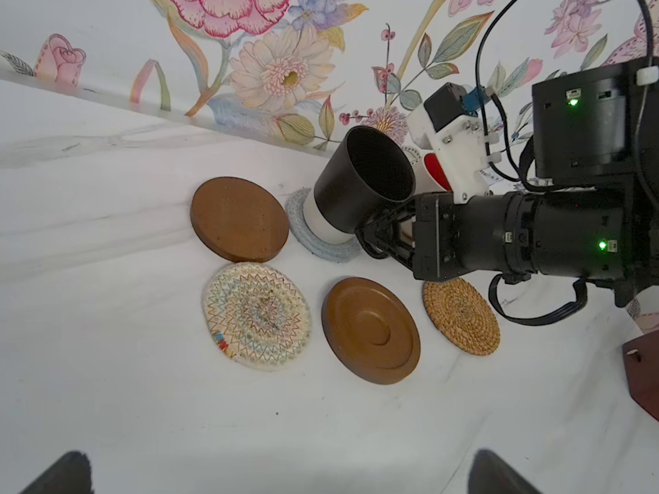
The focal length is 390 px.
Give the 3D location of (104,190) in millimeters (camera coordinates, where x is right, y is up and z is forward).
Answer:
(-221, 52, 359)

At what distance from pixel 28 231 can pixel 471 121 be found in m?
0.372

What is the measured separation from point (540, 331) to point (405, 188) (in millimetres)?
295

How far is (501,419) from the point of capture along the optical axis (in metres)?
0.426

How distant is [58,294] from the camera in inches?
11.05

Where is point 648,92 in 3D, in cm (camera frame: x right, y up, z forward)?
(16.5, 7.6, 23.0)

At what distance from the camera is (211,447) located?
0.891 feet

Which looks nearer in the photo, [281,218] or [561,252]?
[561,252]

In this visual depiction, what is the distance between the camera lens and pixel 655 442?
1.722 ft

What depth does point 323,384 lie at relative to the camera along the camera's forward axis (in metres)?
0.347

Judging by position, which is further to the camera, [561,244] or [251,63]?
[251,63]

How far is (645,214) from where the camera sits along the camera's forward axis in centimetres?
24.7

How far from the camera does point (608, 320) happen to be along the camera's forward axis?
0.660 meters

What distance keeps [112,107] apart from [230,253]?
0.231m

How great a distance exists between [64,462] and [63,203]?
32.0 centimetres

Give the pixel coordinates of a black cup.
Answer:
(362,180)

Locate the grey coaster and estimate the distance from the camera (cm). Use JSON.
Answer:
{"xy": [308, 242], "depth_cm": 43.9}

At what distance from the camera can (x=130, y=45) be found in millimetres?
438

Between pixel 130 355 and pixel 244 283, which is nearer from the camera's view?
pixel 130 355
